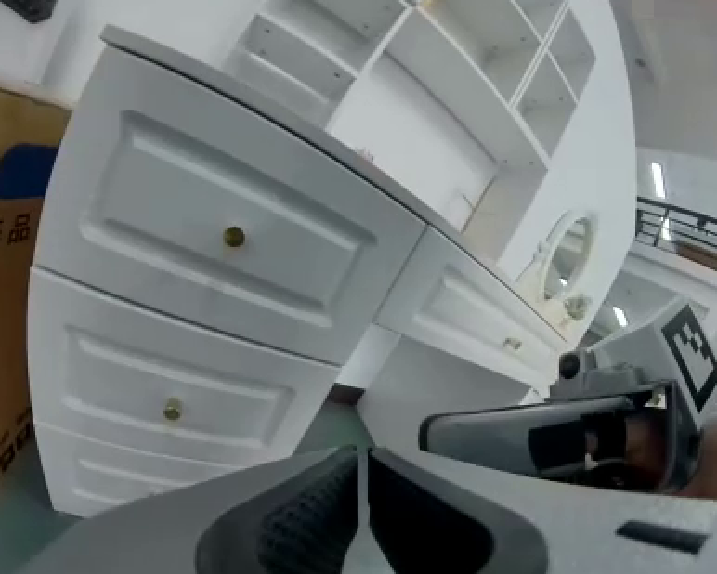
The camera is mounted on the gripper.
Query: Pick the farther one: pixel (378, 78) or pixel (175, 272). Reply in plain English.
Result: Pixel (378, 78).
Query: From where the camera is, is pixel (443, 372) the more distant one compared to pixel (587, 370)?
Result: yes
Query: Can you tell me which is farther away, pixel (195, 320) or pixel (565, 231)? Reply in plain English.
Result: Probably pixel (565, 231).
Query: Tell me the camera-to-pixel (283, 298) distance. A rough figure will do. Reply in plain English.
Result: The camera is 31cm from pixel (283, 298).
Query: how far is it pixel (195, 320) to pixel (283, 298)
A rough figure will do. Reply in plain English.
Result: approx 10cm
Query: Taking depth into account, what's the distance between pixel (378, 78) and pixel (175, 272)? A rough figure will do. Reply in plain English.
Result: Looks like 86cm.
